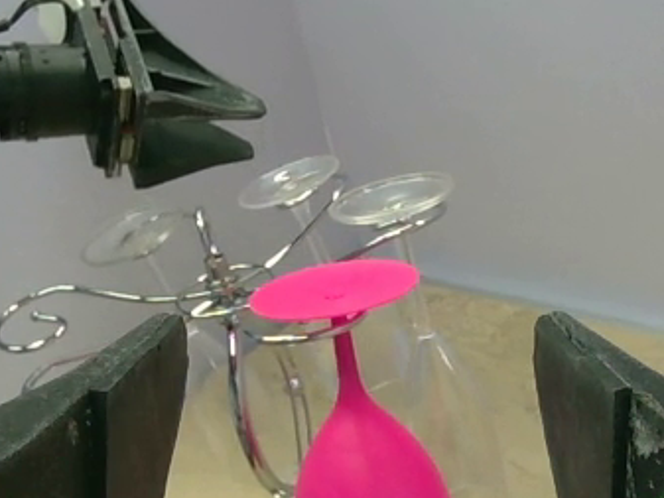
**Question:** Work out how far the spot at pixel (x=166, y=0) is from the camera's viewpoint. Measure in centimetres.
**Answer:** Around 89.8 cm

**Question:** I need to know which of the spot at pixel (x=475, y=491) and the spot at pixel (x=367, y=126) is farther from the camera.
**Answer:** The spot at pixel (x=367, y=126)

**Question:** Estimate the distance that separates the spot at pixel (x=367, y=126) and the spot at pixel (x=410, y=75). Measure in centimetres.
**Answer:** Around 11.9 cm

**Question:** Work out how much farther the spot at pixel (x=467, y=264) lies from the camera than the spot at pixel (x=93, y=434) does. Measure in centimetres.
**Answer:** Around 91.3 cm

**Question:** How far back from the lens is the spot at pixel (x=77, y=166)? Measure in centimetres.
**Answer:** Around 85.3 cm

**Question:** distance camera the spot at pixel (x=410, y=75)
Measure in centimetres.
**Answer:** Around 93.0 cm

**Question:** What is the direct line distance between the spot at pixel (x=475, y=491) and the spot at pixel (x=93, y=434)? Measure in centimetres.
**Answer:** Around 62.5 cm

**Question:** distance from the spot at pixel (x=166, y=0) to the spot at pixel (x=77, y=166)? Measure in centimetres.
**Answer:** Around 21.9 cm

